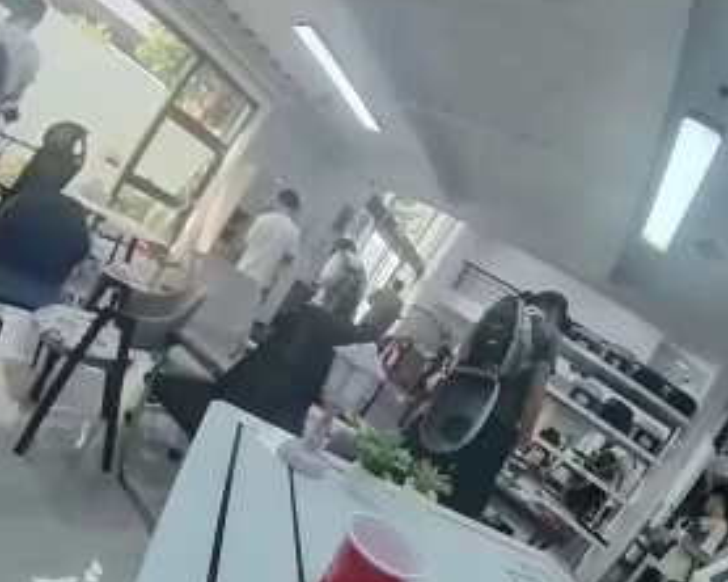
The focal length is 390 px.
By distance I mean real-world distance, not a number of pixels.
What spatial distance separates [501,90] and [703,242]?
5.562ft

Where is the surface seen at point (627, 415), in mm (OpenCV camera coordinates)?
(2256, 926, 2871)

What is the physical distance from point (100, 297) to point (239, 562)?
1698mm

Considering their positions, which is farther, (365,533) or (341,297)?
(341,297)

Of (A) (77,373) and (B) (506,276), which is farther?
(B) (506,276)

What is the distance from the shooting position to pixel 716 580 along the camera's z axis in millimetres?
152

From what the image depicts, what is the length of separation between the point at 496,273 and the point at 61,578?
13.653 feet

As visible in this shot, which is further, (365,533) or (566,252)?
(566,252)

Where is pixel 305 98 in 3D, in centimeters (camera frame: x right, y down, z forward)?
(-67.9, -228.2, 475.4)

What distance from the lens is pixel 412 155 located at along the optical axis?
4.203m

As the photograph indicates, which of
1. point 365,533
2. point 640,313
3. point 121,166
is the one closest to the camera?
point 365,533

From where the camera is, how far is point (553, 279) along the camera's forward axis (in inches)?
153.81

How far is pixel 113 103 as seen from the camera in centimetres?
346.9

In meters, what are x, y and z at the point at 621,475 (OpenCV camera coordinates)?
(2.296, 1.476, 2.809)

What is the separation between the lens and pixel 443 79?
294.4cm

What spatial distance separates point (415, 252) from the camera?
4.504m

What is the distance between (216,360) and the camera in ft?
3.837

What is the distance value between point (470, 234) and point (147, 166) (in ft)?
11.264

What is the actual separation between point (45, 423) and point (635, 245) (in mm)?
3907

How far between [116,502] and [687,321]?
14.260 ft

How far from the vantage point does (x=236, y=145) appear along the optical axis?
4609 mm

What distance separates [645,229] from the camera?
7.560 feet

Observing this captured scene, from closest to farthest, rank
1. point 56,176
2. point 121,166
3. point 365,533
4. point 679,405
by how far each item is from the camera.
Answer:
point 365,533 < point 56,176 < point 679,405 < point 121,166
